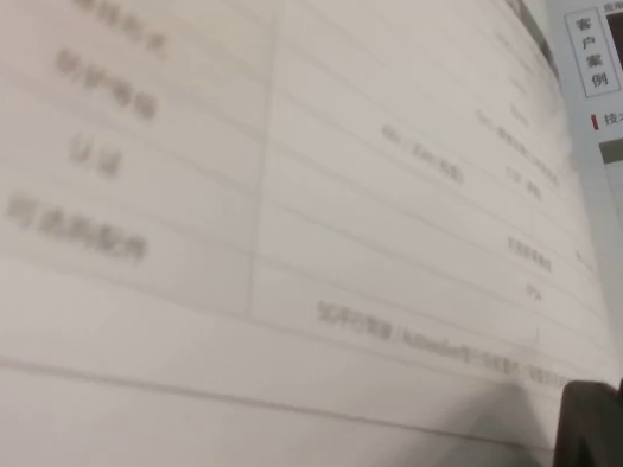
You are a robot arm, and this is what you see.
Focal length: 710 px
Operator: Range to the point at [328, 436]?
Robot: 3.4 inches.
Operator: Range to the point at [320, 235]?
Robot: 3.8 inches.
Operator: Range to the point at [417, 413]?
Robot: 3.9 inches.
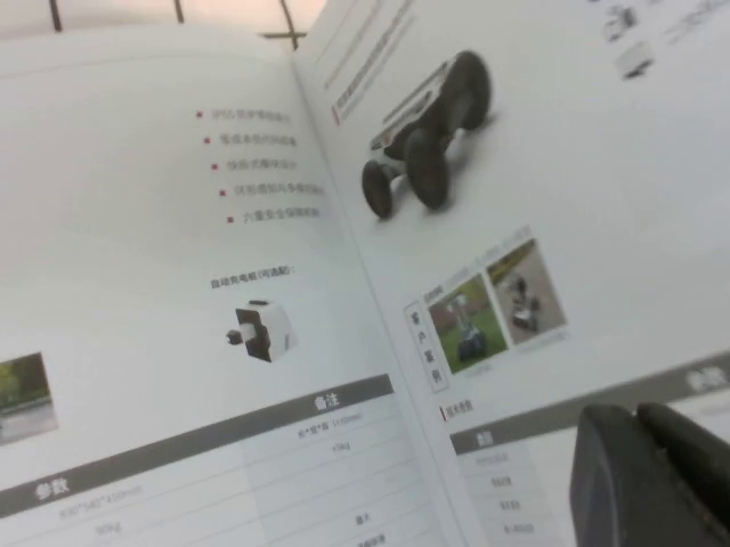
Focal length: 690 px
Operator: Range to the point at [303, 30]?
Robot: 13.4 inches.
Operator: Range to the point at [424, 443]?
Robot: 10.5 inches.
Operator: Range to the point at [294, 18]?
Robot: 13.5 inches.
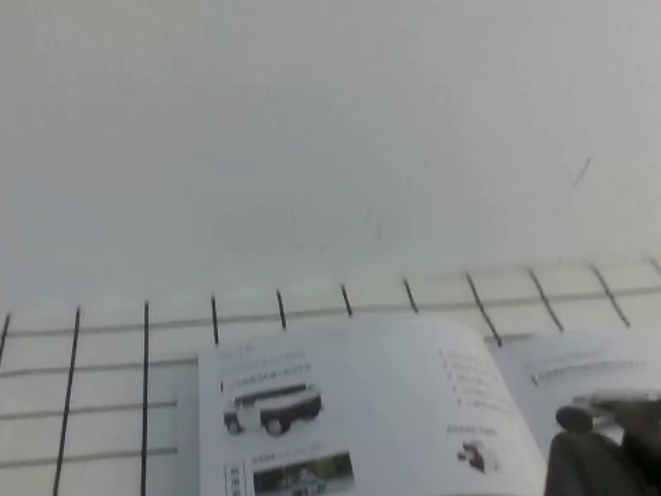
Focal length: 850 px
Operator: Range to the point at [579, 112]?
Robot: 24.2 inches.
Operator: Range to the book at pixel [368, 492]?
Robot: 17.6 inches.
Operator: Range to the point at [515, 281]?
Robot: 26.6 inches.
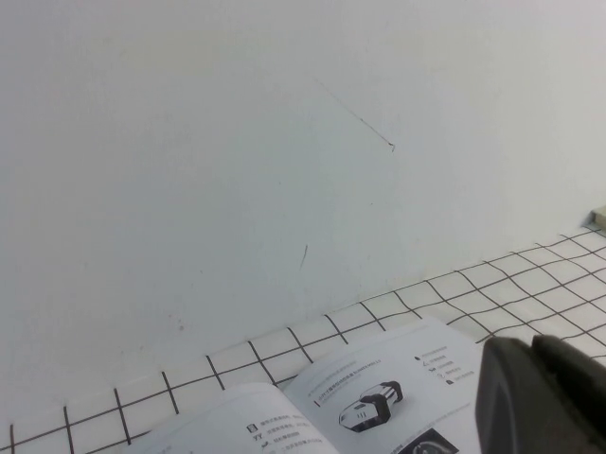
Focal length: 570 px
Operator: Range to the white wall at pixel [283, 142]?
Robot: 22.6 inches.
Operator: Range to the point at [276, 194]?
Robot: 23.4 inches.
Operator: Range to the point at [272, 46]?
Robot: 20.7 inches.
